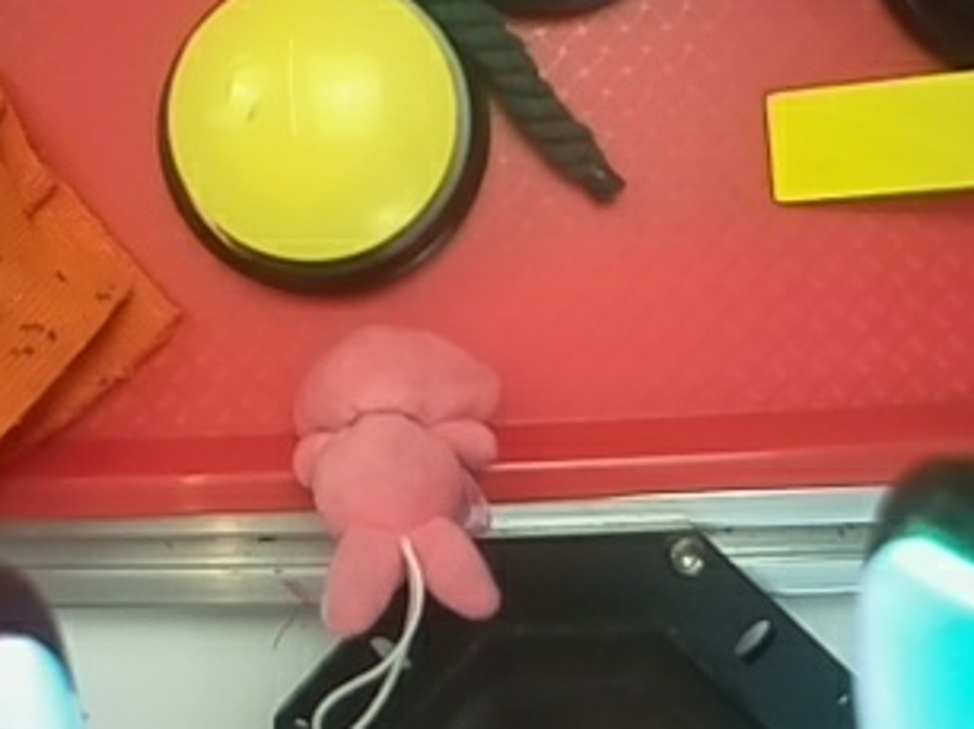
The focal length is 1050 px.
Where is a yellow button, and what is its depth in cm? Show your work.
Position in the image: (323, 113)
Opposite edges: (205, 17), (432, 244)
Apparent size = √((432 − 205)² + (244 − 17)²) = 321 px
True size ≈ 8.0 cm
Distance from the camera = focal length × true size / apparent size = 1050 × 8.0 / 321 = 26.2 cm
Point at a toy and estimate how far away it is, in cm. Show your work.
Position in the image: (402, 466)
Opposite edges: (300, 482), (482, 482)
Apparent size = 482 − 300 = 182 px
True size ≈ 4.4 cm
Distance from the camera = focal length × true size / apparent size = 1050 × 4.4 / 182 = 25.4 cm
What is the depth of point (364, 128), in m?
0.26
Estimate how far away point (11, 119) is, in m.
0.28
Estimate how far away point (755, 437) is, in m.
0.29
